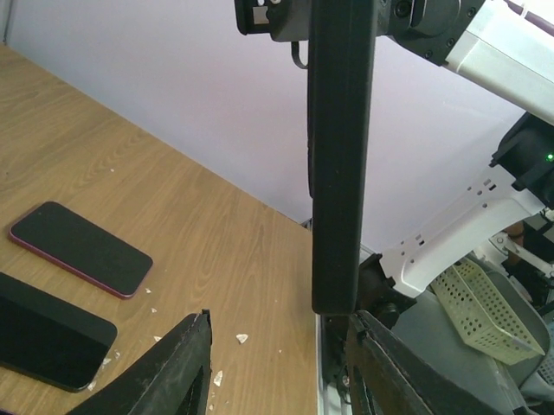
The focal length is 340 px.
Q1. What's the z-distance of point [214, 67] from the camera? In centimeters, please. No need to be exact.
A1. 64 centimeters

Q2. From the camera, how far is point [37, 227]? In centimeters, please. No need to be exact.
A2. 37 centimeters

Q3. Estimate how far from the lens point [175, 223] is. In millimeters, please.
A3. 520 millimeters

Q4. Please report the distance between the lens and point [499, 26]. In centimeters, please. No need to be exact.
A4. 26 centimeters

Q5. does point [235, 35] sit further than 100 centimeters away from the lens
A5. no

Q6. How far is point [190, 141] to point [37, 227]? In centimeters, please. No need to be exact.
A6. 39 centimeters

